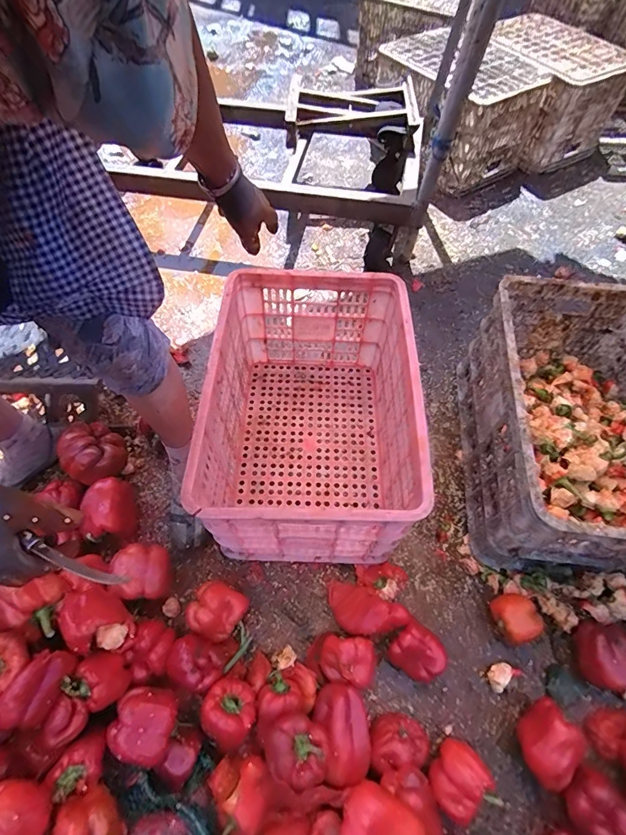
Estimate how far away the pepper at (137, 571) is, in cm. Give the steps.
Opposite edges: (109, 569), (171, 569)
Real size ~ 10.9 cm
Apparent size = 171 - 109 = 62 px
Focal length ~ 400 px
Depth = focal length * real size / apparent size = 400 * 10.9 / 62 = 70.3 cm
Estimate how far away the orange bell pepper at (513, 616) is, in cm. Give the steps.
Opposite edges: (503, 593), (530, 642)
Real size ~ 9.8 cm
Apparent size = sqrt((530 - 503)**2 + (642 - 593)**2) = 56 px
Depth = focal length * real size / apparent size = 400 * 9.8 / 56 = 70.0 cm
